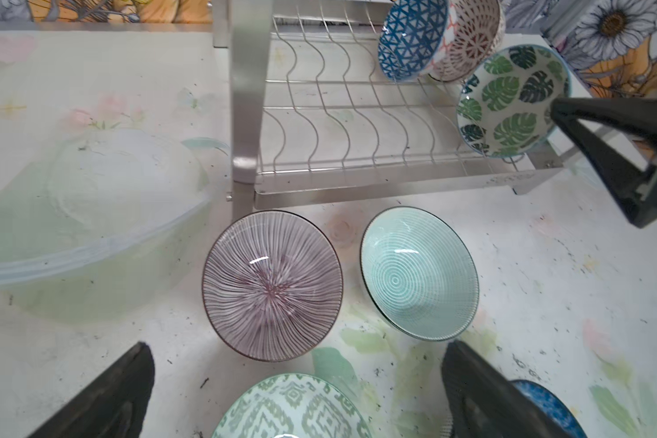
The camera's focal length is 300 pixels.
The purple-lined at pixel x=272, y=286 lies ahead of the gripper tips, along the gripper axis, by 0.156 meters.
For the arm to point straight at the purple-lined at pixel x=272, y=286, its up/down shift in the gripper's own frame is 0.116 meters down.
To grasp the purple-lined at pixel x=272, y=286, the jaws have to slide left.
